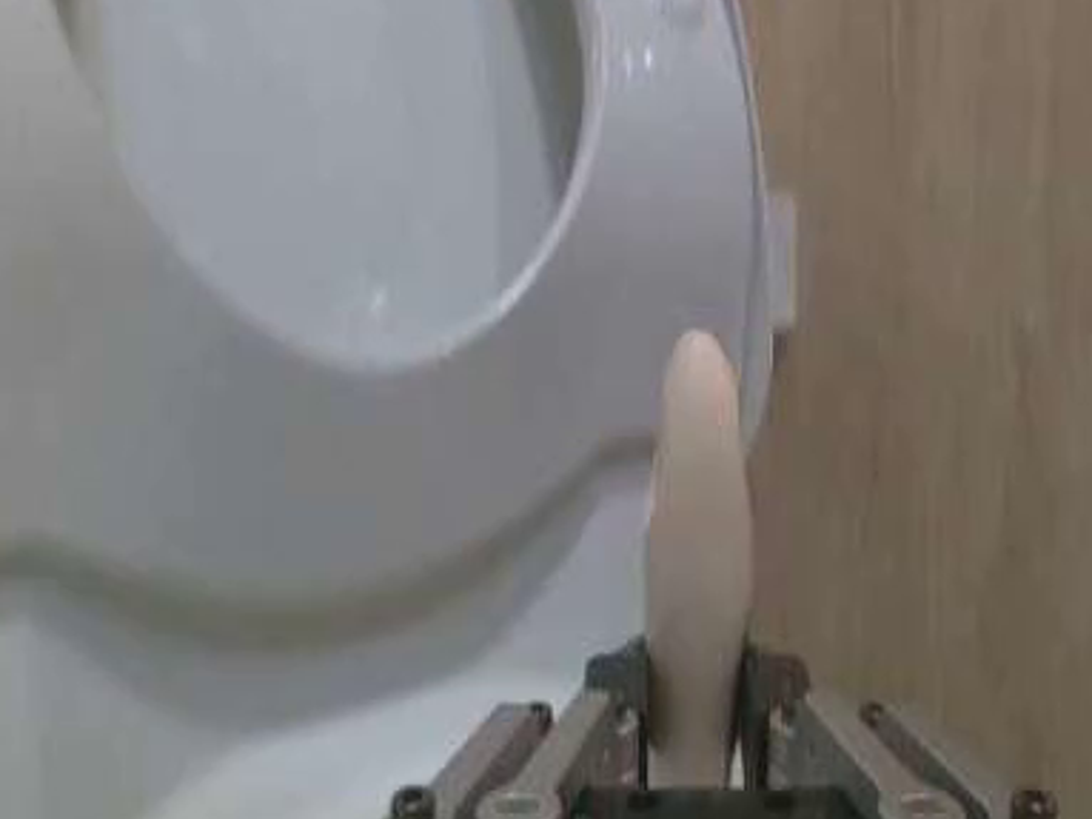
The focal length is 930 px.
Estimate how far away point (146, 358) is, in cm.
28.0
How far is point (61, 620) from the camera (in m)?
0.274
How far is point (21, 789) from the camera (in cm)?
27.1
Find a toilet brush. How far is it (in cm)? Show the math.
Pixel: (697, 555)
Edges: (645, 560), (751, 560)
Size in the image = 751 − 645 = 106 px
True size ≈ 2.0 cm
Depth = focal length × true size / size in the image = 930 × 2.0 / 106 = 17.5 cm
